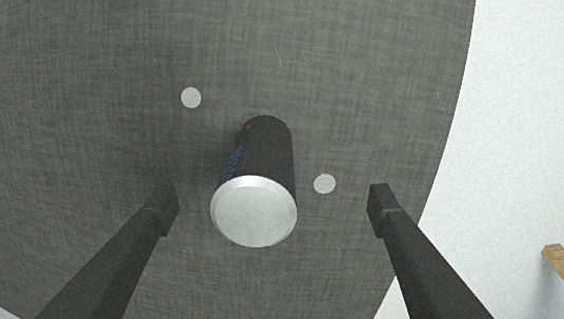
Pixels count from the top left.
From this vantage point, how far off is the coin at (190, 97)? 273 millimetres
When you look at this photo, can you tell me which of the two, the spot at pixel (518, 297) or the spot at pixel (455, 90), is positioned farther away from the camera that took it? the spot at pixel (518, 297)
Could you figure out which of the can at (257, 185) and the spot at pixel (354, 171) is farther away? the spot at pixel (354, 171)
